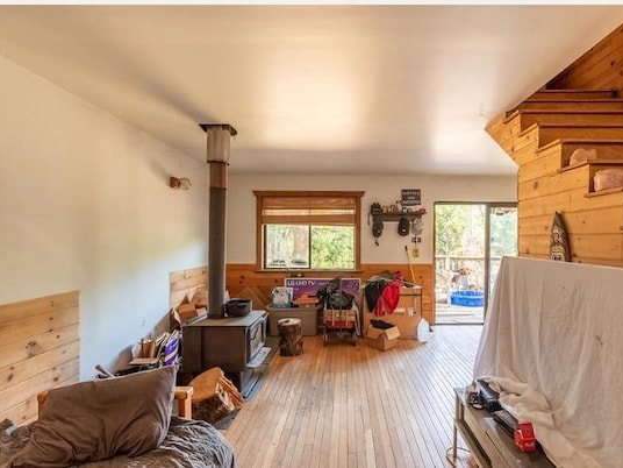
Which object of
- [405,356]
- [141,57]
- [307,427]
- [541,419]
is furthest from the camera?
[405,356]

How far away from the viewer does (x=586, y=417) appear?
1.27m

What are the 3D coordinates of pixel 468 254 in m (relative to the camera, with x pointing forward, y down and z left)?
(6.06, 0.40, -3.09)

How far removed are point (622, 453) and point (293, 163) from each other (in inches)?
171

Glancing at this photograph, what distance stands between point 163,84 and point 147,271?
2113mm

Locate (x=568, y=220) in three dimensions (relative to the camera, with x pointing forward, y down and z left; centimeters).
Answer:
(187, -8, -159)

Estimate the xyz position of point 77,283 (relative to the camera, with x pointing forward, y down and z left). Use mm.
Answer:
(2686, 394, 1853)

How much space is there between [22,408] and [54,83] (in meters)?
2.18

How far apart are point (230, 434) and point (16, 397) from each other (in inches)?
54.2

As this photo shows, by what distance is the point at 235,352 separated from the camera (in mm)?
3031

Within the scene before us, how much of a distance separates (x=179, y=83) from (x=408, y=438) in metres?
3.03

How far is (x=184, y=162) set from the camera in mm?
4419

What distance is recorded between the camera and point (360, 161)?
4509mm

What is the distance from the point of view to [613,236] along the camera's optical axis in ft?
5.09

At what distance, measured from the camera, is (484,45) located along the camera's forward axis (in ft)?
5.49

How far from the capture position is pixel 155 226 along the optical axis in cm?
380

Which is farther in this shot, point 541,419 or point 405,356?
point 405,356

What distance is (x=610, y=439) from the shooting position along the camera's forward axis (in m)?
1.13

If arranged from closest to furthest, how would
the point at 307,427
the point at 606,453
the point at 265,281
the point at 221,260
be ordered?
the point at 606,453
the point at 307,427
the point at 221,260
the point at 265,281

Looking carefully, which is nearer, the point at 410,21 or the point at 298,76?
the point at 410,21

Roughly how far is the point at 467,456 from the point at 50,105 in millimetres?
3791

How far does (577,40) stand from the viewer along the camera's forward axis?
62.2 inches

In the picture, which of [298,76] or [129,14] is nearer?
[129,14]
